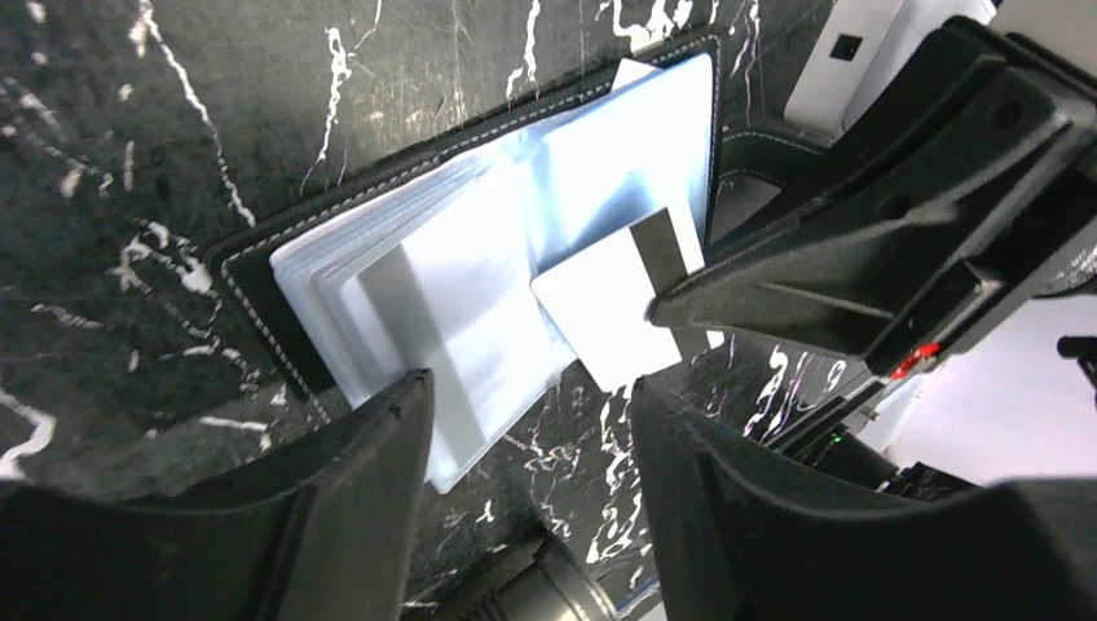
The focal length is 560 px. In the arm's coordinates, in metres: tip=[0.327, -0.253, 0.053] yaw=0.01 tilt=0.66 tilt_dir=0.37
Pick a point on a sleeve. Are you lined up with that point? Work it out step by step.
Sleeve: pixel (466, 296)
Spot straight below the gripper: (481, 335)
Error right in the picture: about -0.004 m
Error up in the picture: about 0.016 m
Picture right, in the arm's axes = (cos(yaw), sin(yaw)) = (cos(0.01), sin(0.01)) = (1.000, 0.010)
Picture up, in the arm's axes = (-sin(yaw), cos(yaw)) = (-0.010, 1.000)
Move = error right * picture right + error up * picture up = -0.004 * (1.000, 0.010) + 0.016 * (-0.010, 1.000) = (-0.004, 0.016) m
Goal = tip + move = (0.327, -0.253) + (-0.004, 0.016) = (0.323, -0.237) m
Length of the move = sqrt((-0.004)^2 + 0.016^2) = 0.016 m
Lined up (within 0.02 m)? 0.016 < 0.02, so yes
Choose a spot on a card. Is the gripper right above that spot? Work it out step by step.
Card: pixel (602, 318)
Spot straight below the gripper: (481, 335)
Error right in the picture: about 0.048 m
Error up in the picture: about -0.014 m (as if seen from straight overhead; perspective puts the point's pixel above the landing spot)
Picture right, in the arm's axes = (cos(yaw), sin(yaw)) = (cos(0.01), sin(0.01)) = (1.000, 0.010)
Picture up, in the arm's axes = (-sin(yaw), cos(yaw)) = (-0.010, 1.000)
Move = error right * picture right + error up * picture up = 0.048 * (1.000, 0.010) + (-0.014) * (-0.010, 1.000) = (0.048, -0.014) m
Goal = tip + move = (0.327, -0.253) + (0.048, -0.014) = (0.375, -0.267) m
Length of the move = sqrt(0.048^2 + (-0.014)^2) = 0.050 m
Lined up (within 0.02 m)? 0.050 >= 0.02, so no
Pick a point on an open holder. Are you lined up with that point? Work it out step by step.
Open holder: pixel (239, 278)
Spot straight below the gripper: (481, 335)
Error right in the picture: about -0.054 m
Error up in the picture: about 0.036 m
Picture right, in the arm's axes = (cos(yaw), sin(yaw)) = (cos(0.01), sin(0.01)) = (1.000, 0.010)
Picture up, in the arm's axes = (-sin(yaw), cos(yaw)) = (-0.010, 1.000)
Move = error right * picture right + error up * picture up = -0.054 * (1.000, 0.010) + 0.036 * (-0.010, 1.000) = (-0.054, 0.035) m
Goal = tip + move = (0.327, -0.253) + (-0.054, 0.035) = (0.273, -0.218) m
Length of the move = sqrt((-0.054)^2 + 0.035^2) = 0.064 m
Lined up (within 0.02 m)? 0.064 >= 0.02, so no
